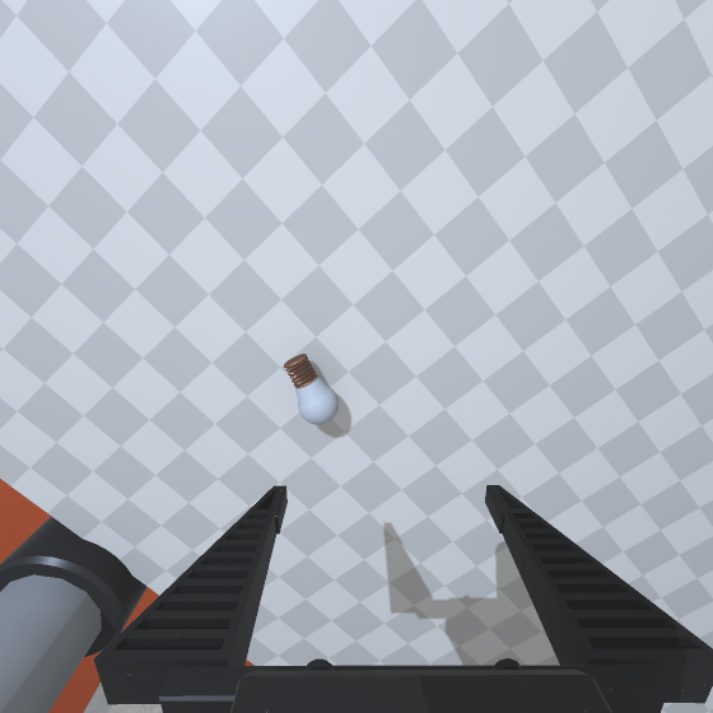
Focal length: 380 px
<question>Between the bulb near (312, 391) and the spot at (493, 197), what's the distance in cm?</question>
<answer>13.3</answer>
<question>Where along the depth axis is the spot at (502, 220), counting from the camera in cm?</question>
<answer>19.2</answer>
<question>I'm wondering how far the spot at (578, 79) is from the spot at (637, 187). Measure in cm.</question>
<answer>5.8</answer>
